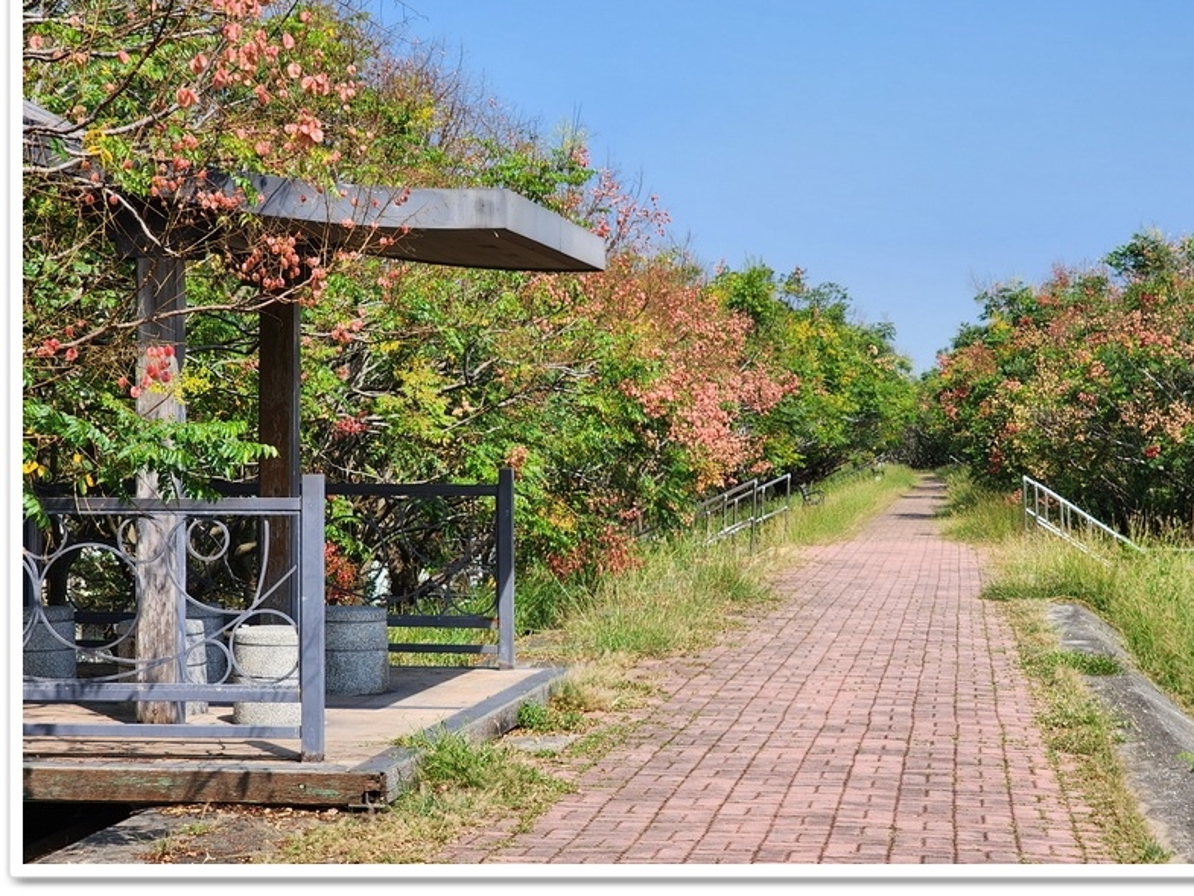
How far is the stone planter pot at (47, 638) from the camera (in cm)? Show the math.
Opposite edges: (50, 605), (50, 679)
True size ≈ 38.1 cm
Size in pixels = 679 − 605 = 74 px
Focal length ≈ 1570 px
Distance = focal length × true size / size in pixels = 1570 × 38.1 / 74 = 808.3 cm
